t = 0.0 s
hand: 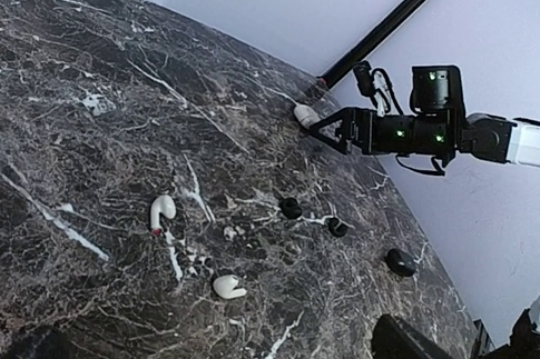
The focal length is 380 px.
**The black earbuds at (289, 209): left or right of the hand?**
right

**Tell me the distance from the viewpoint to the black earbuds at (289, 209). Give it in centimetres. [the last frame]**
39.3

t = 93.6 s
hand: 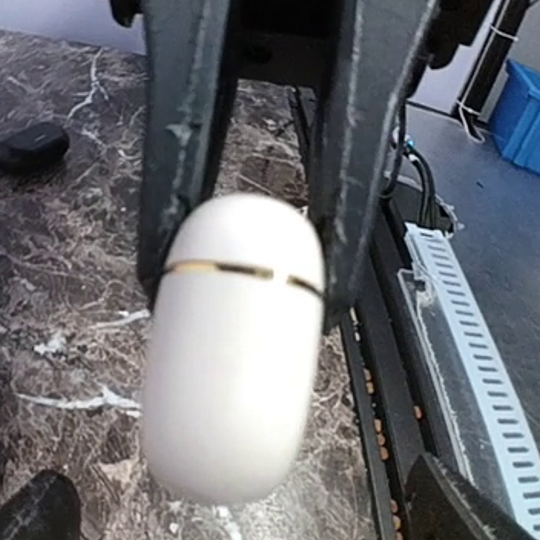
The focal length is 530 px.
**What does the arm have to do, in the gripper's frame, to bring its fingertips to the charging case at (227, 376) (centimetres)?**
left: 0.3; up: 4.7; back: 1.7

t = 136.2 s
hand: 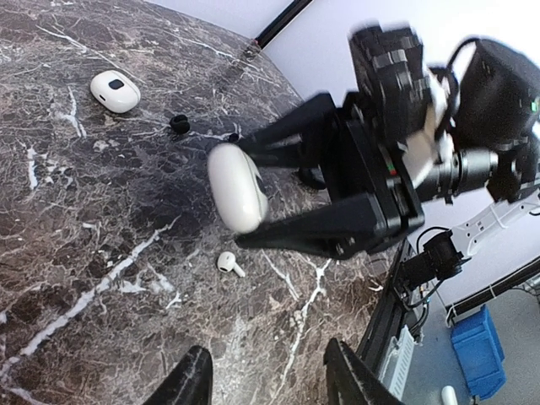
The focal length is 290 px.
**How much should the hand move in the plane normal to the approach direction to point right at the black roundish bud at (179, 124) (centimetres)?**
left: 9.8; up: 4.3

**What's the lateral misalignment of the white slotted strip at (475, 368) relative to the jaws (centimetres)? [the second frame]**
right: 16.2

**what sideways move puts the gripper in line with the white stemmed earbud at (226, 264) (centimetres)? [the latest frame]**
left: 3.5

